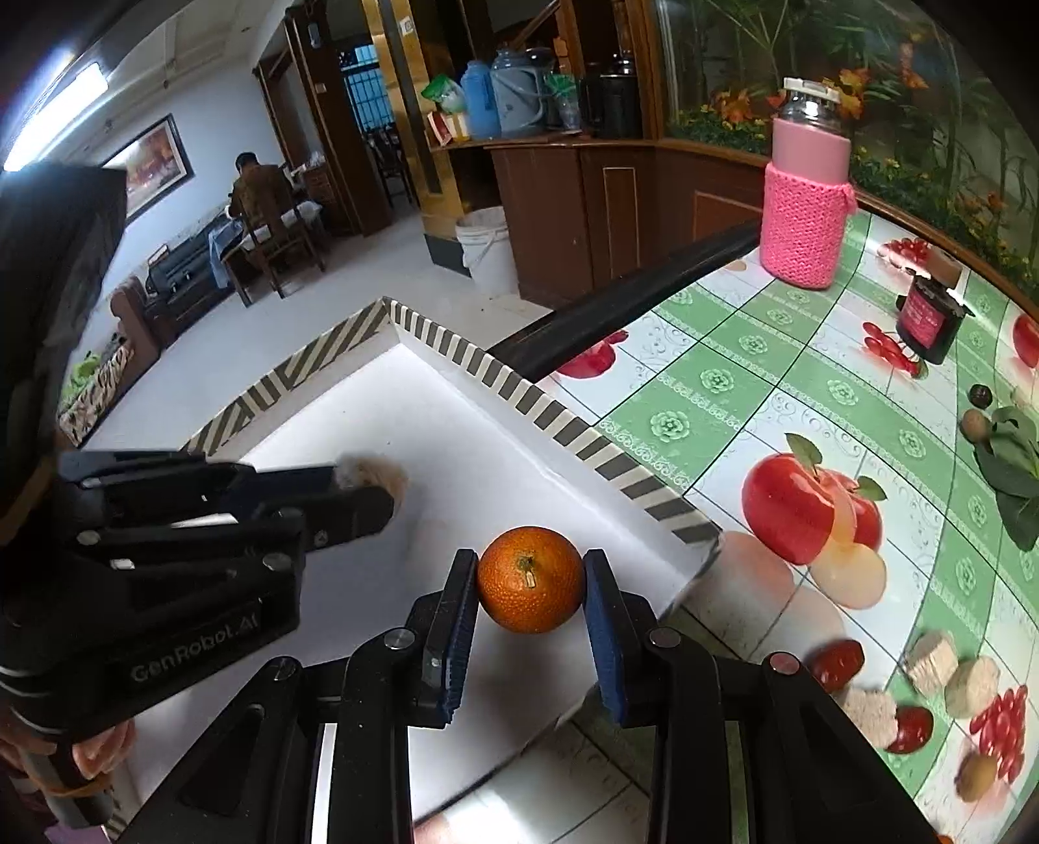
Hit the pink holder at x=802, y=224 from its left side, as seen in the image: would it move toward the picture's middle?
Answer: No.
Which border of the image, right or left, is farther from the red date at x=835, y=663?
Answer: Left.
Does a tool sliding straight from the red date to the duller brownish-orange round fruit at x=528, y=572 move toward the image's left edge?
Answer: Yes.
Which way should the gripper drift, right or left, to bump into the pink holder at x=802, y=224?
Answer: Right.
